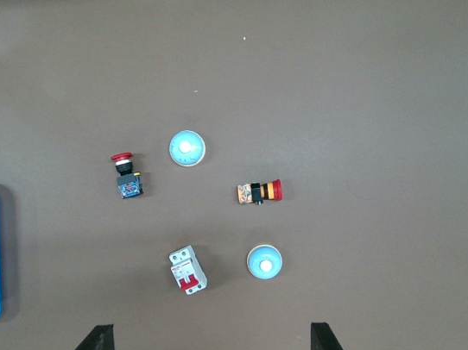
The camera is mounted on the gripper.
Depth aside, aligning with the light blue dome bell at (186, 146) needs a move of 3 inches left and 5 inches up.
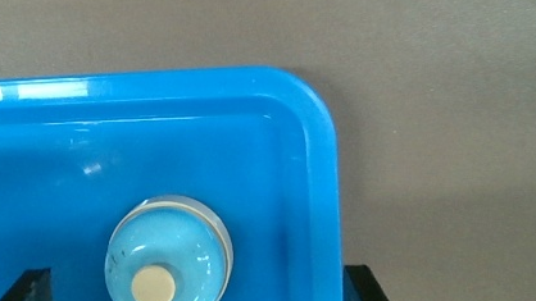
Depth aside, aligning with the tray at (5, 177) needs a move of 4 inches left and 0 inches up.
